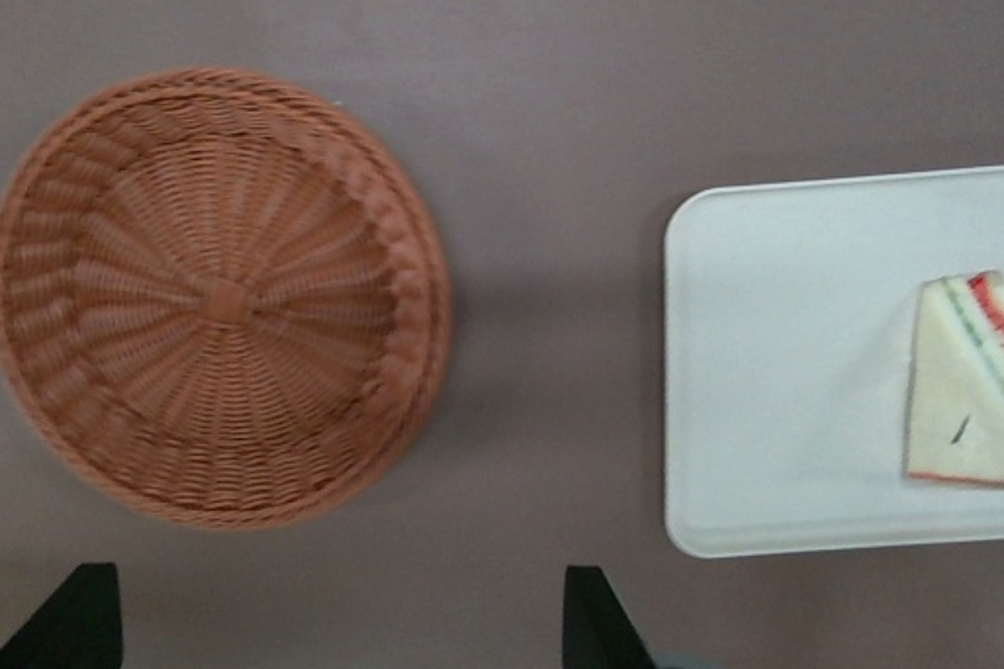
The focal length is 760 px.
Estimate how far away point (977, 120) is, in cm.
48.6
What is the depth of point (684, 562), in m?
0.56
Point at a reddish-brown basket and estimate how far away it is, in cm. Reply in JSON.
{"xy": [220, 296], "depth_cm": 51.0}
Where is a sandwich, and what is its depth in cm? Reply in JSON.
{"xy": [969, 382], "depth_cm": 52.2}
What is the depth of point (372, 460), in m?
0.49
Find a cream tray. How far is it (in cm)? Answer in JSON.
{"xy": [774, 362], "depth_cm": 52.4}
